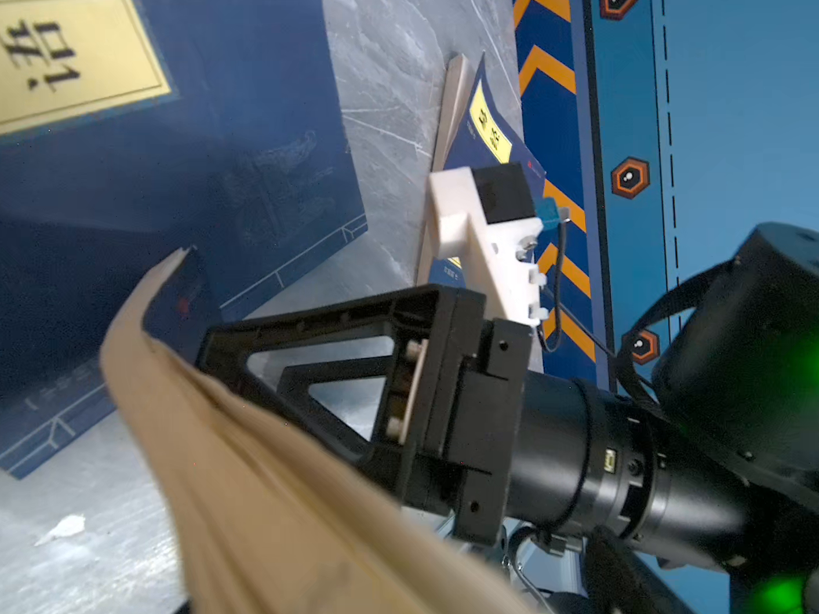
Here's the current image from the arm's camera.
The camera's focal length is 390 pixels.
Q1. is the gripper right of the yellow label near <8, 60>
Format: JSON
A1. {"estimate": true}

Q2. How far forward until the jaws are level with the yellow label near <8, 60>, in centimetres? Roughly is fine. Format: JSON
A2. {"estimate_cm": 7}

